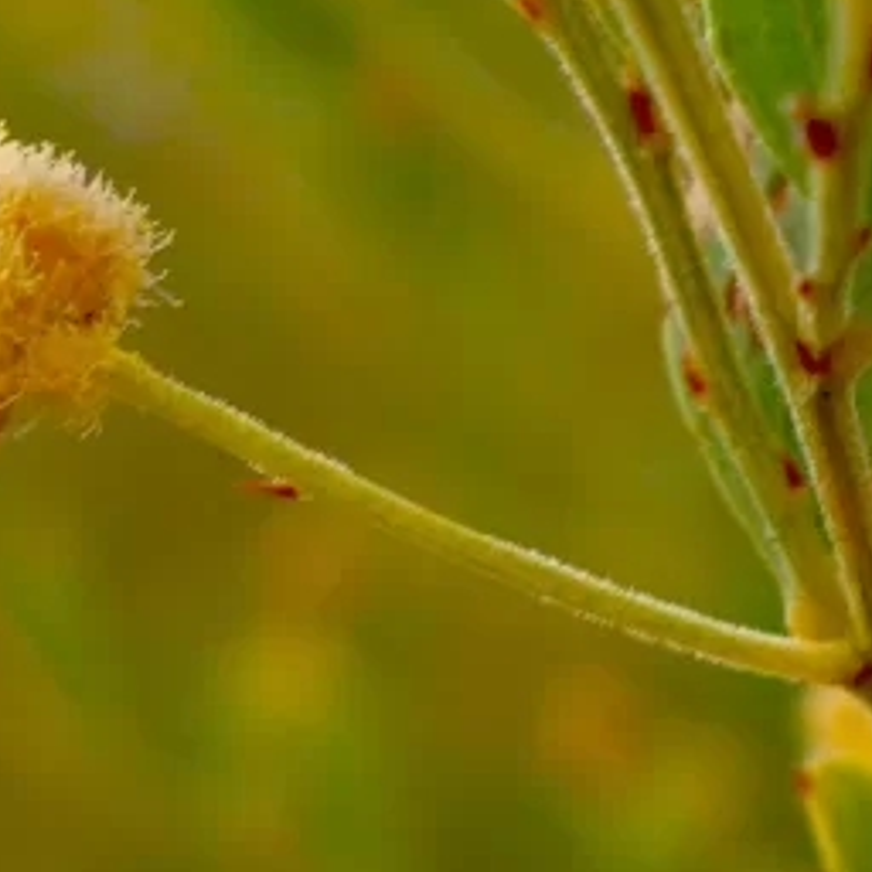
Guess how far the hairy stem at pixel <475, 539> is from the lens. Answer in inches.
It's roughly 2.9in from the lens.
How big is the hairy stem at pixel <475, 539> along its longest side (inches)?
I'd guess 0.6in.
